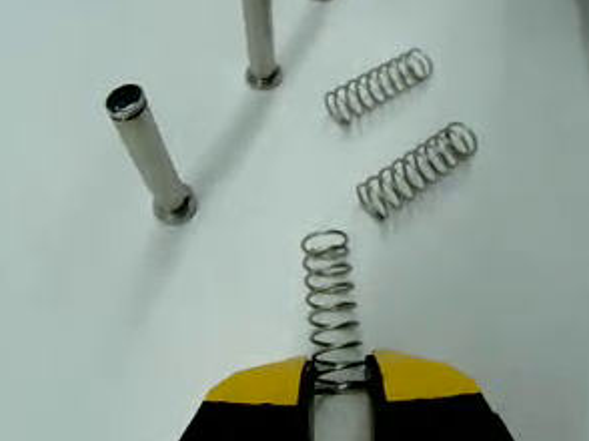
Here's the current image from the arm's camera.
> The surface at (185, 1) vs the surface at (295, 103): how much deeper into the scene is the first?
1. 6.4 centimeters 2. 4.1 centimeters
2. 4.1 centimeters
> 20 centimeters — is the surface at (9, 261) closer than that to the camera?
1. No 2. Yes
2. Yes
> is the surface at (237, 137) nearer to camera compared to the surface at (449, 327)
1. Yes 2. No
2. No
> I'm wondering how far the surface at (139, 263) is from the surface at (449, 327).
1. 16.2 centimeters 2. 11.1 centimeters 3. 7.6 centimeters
2. 11.1 centimeters
